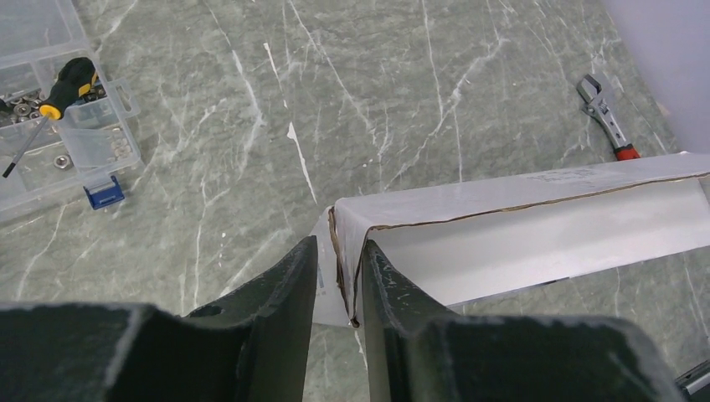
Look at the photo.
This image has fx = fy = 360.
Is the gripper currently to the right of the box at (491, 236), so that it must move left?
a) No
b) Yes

a

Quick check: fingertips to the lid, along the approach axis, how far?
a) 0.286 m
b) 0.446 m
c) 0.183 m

a

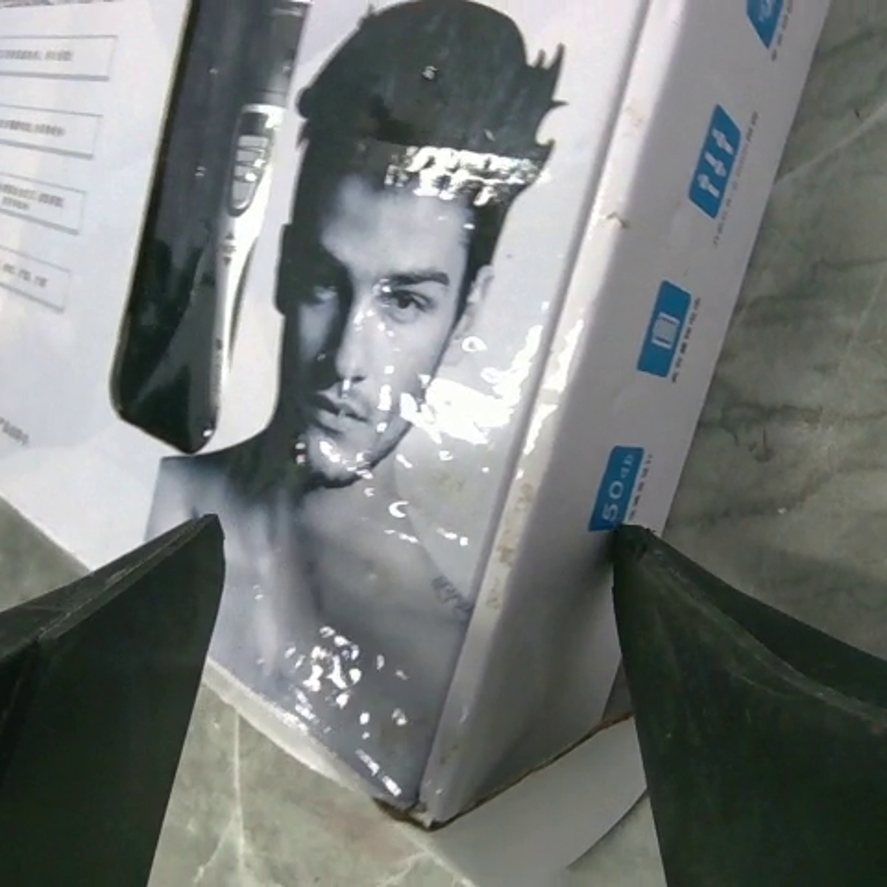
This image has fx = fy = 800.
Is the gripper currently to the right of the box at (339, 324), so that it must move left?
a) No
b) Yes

b

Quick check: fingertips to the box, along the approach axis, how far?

0.030 m.

